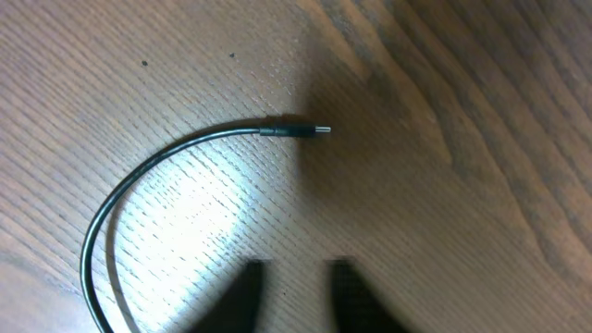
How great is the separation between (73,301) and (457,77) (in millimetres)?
229

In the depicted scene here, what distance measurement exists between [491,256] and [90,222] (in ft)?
0.692

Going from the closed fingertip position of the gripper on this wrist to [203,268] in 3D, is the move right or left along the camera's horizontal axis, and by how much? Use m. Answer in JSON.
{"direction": "left", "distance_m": 0.049}

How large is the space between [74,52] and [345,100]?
0.125m

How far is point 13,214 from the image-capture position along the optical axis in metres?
0.151

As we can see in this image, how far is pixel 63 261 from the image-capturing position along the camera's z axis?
0.157m

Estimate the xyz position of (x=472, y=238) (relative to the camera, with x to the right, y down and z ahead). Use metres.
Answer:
(0.091, 0.037, 0.157)

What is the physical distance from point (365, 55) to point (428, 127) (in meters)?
0.046

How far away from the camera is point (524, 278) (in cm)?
16.3

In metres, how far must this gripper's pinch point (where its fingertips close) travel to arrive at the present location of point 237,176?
0.066

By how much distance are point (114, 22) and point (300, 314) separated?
0.559 feet

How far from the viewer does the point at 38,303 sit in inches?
6.38

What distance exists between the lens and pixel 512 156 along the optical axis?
14.7cm

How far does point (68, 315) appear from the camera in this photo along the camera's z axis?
16.4 centimetres

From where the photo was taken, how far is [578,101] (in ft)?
0.466

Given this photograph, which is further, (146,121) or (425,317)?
(425,317)

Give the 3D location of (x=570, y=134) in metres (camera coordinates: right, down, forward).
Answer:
(0.133, -0.016, 0.145)

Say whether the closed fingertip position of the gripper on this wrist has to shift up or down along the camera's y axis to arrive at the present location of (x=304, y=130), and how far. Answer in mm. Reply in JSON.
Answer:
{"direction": "up", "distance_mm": 51}

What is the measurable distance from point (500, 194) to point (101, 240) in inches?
8.14

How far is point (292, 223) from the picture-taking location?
15.3 centimetres

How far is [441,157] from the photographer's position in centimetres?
14.7

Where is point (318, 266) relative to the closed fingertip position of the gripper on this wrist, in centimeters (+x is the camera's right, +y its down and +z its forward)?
(1.2, 1.9, 6.4)

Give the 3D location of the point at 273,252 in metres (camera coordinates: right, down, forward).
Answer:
(-0.013, 0.044, 0.157)

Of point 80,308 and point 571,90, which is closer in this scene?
point 571,90
